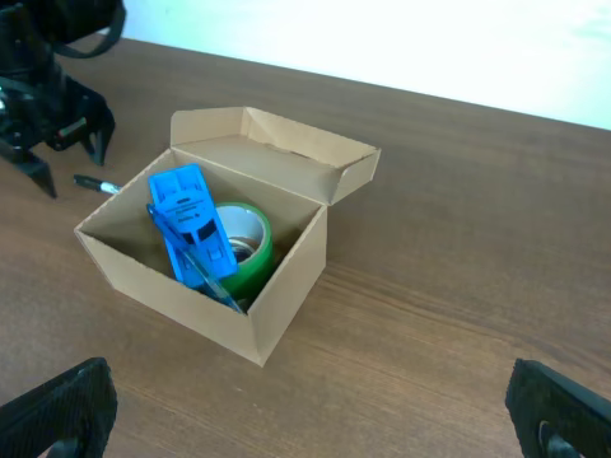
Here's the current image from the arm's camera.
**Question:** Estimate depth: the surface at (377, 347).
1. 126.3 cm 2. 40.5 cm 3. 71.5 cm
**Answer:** 2

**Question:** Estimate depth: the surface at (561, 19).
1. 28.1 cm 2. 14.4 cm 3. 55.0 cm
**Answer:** 3

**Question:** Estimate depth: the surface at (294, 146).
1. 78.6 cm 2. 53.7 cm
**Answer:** 2

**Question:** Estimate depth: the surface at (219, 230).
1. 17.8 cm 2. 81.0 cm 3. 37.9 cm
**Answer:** 3

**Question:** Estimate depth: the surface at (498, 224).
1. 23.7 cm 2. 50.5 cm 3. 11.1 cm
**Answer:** 2

